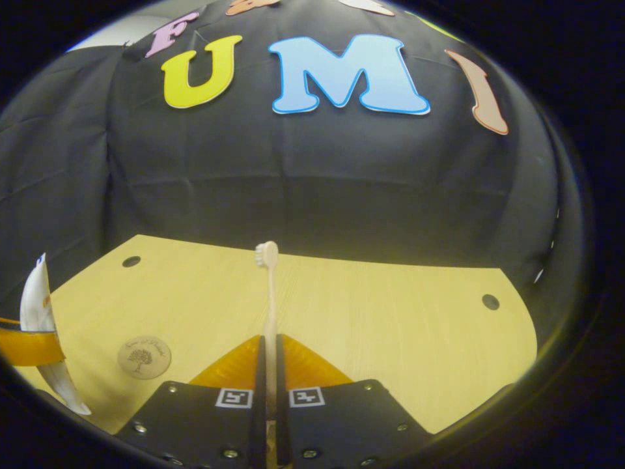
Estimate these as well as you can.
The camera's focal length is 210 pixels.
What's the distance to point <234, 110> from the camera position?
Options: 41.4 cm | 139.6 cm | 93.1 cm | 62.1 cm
41.4 cm
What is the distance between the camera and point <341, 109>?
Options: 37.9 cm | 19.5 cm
37.9 cm
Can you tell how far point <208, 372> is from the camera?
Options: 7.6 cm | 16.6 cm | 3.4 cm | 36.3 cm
7.6 cm
